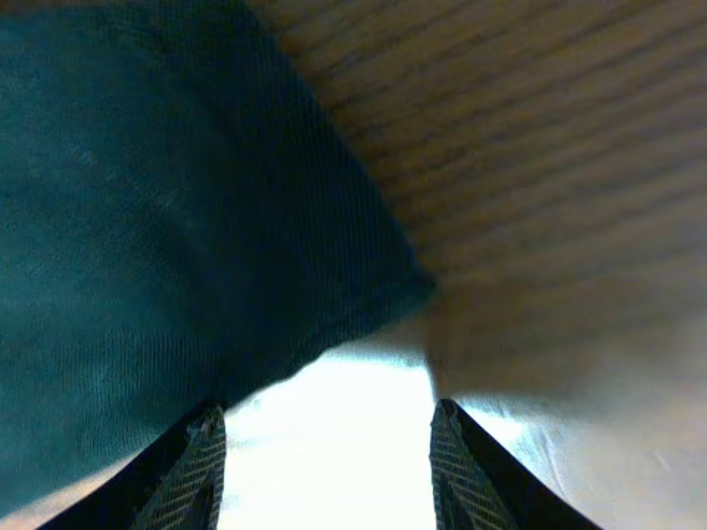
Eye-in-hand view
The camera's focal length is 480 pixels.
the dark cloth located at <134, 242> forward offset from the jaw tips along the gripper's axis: 26 mm
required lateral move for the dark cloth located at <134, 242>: Left
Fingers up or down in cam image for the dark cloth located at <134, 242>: Up
